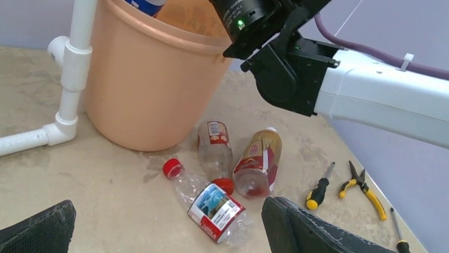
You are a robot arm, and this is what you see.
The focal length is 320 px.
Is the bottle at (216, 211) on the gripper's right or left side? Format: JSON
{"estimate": "right"}
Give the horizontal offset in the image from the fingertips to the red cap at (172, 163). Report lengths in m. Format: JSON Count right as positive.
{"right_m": -0.023}
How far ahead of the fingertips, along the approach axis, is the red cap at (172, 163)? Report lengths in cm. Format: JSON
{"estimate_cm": 25.8}
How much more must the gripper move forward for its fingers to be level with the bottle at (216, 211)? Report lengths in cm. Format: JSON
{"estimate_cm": 16.6}
